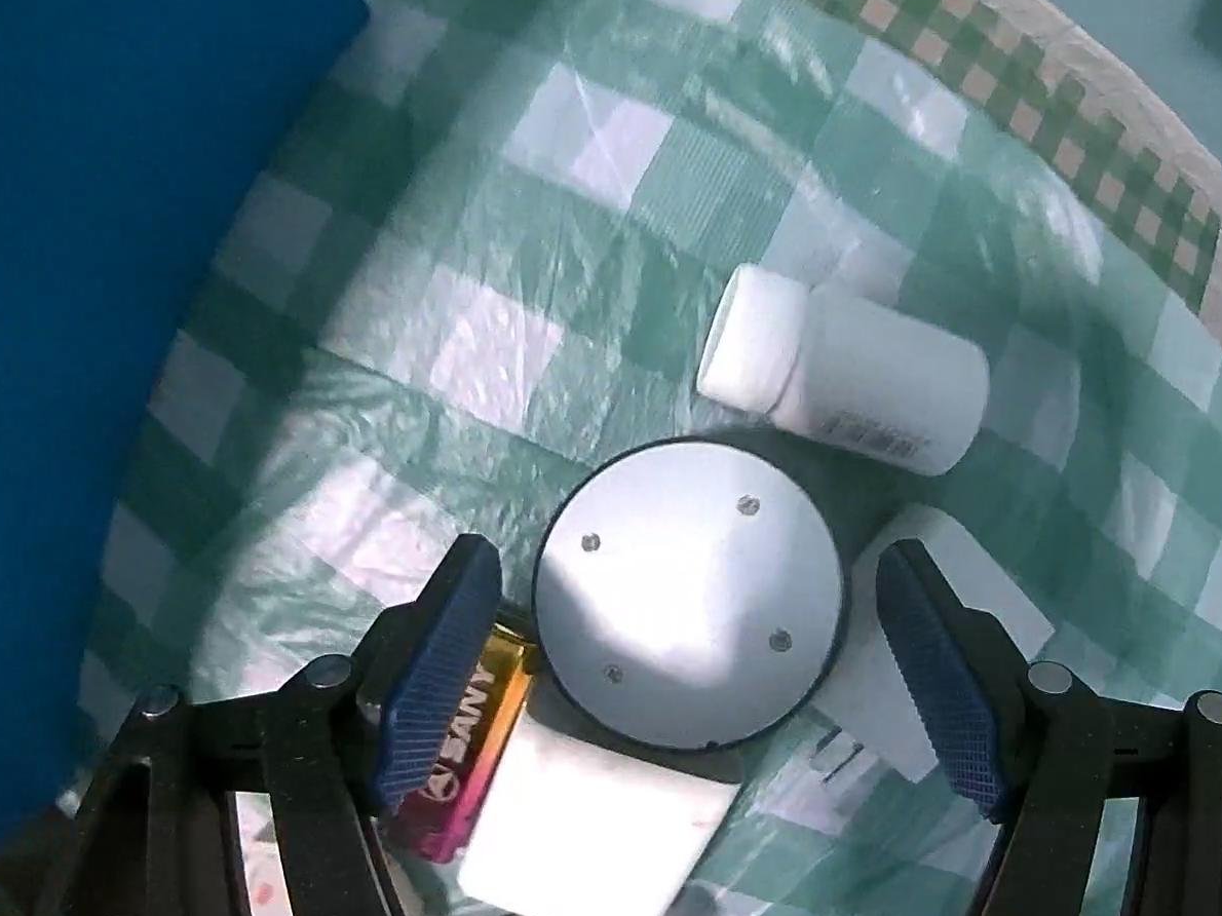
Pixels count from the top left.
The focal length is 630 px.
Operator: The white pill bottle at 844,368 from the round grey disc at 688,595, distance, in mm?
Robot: 52 millimetres
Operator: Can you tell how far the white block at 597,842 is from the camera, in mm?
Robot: 112 millimetres
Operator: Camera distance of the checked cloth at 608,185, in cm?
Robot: 14.7 centimetres
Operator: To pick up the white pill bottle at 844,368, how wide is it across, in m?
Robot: 0.031 metres
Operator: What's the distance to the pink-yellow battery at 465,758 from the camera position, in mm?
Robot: 123 millimetres
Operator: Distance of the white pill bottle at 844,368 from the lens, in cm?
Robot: 12.1 centimetres
